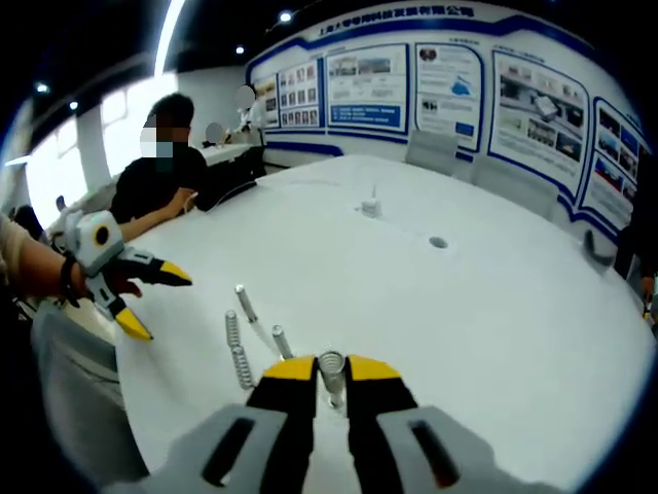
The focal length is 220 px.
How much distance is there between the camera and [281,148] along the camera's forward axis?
3.63 m

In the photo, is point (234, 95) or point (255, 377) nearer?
point (255, 377)

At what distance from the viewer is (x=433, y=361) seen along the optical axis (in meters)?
0.21

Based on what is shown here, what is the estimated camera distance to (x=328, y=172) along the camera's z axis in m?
0.80

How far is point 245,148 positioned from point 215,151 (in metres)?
0.36

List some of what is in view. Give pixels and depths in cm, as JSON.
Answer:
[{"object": "spring", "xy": [331, 361], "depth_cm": 11.0}]

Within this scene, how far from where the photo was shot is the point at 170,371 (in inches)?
7.33

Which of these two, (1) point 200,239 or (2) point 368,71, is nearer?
(1) point 200,239

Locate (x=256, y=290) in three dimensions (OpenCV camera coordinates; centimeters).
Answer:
(-11.5, 5.5, 30.8)

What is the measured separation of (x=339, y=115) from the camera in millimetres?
2379

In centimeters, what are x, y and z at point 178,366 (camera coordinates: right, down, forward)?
(-19.6, 14.3, 19.4)

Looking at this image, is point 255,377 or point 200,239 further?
point 200,239

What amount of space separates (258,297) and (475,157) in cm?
97.0

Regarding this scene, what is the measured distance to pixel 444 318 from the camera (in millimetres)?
257

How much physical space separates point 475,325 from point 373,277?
0.17m

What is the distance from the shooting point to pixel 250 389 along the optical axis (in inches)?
7.40

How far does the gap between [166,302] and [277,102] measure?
3.97 meters

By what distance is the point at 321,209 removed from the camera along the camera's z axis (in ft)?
1.72
